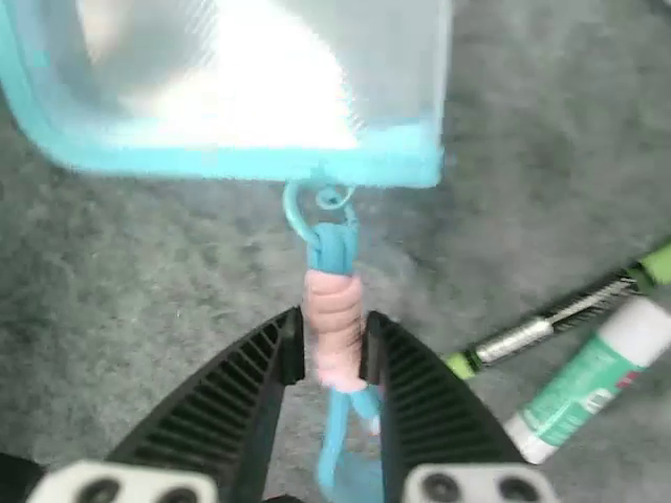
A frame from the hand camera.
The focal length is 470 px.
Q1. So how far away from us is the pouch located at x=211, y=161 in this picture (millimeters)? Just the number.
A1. 164

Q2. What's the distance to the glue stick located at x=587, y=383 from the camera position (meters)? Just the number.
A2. 0.184

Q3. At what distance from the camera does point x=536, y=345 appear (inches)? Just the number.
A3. 7.7

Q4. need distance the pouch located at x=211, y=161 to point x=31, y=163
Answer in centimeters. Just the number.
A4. 6.5

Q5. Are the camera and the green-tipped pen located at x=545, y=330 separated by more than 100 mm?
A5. Yep.

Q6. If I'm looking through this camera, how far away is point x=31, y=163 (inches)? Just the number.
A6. 6.6

